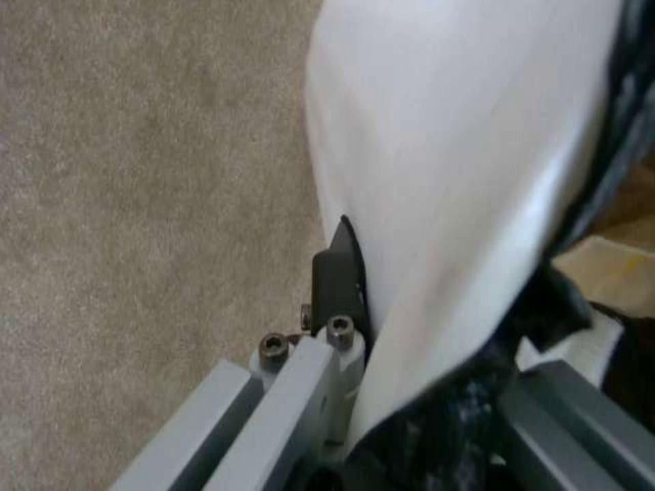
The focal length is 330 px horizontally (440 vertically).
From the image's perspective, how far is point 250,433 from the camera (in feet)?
0.23

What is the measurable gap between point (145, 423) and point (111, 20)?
31.8 centimetres

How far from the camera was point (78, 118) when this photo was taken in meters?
0.32

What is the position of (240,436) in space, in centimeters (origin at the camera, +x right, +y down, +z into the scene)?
(-1.8, 3.0, 6.8)

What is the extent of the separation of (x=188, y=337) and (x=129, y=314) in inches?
2.58

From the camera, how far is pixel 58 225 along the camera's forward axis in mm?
315

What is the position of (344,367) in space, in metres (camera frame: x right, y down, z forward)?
(0.005, 0.026, 0.094)

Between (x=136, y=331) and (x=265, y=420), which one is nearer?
(x=265, y=420)

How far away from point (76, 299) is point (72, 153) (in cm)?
10.6

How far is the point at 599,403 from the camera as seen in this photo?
0.245 ft

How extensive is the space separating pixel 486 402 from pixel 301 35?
47.2 cm

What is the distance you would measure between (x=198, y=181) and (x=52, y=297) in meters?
0.16

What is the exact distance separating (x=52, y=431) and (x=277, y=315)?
25.2 cm

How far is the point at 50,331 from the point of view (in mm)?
314

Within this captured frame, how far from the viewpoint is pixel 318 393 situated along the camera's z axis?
0.08 metres

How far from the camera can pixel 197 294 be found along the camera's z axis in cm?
39.5

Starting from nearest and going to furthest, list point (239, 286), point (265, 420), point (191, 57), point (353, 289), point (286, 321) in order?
point (265, 420)
point (353, 289)
point (191, 57)
point (239, 286)
point (286, 321)

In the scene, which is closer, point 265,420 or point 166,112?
point 265,420

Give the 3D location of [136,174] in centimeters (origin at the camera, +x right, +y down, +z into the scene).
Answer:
(-20.2, -5.5, 35.2)

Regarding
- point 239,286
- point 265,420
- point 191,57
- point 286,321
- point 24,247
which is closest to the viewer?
point 265,420

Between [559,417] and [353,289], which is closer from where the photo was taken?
[559,417]

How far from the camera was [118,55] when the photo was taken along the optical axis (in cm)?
33.7

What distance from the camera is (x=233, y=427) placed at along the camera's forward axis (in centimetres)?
7.5
